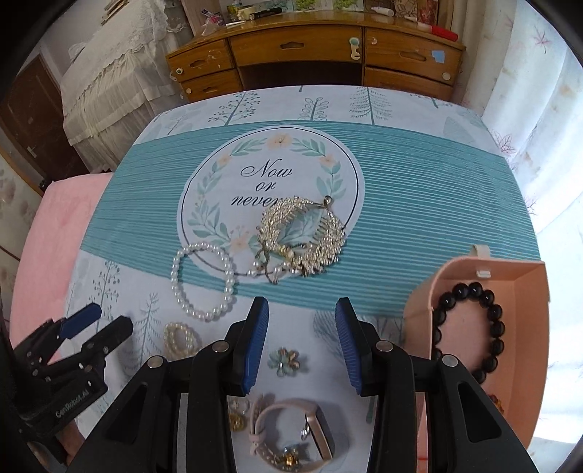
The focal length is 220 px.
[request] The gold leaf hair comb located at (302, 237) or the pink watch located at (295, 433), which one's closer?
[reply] the pink watch
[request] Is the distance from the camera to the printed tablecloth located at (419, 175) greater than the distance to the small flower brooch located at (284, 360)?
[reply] yes
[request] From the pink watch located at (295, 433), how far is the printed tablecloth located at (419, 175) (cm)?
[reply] ~26.8 cm
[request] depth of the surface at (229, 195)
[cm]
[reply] ~22.3 cm
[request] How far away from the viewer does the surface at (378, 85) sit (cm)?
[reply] ~61.2 cm
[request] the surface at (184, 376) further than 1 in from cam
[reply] yes
